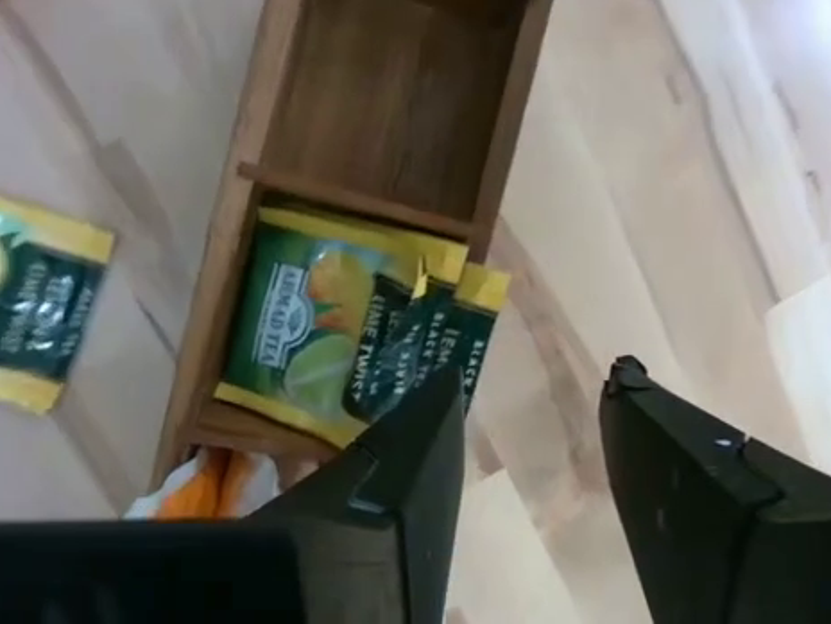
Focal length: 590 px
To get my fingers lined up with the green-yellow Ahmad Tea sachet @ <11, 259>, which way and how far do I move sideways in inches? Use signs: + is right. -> -6.6
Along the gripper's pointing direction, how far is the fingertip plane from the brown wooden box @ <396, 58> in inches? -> 5.0
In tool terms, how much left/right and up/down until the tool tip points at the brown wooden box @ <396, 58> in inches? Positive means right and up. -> -1.7, +2.5
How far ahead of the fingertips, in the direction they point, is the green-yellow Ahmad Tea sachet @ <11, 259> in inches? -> 3.4
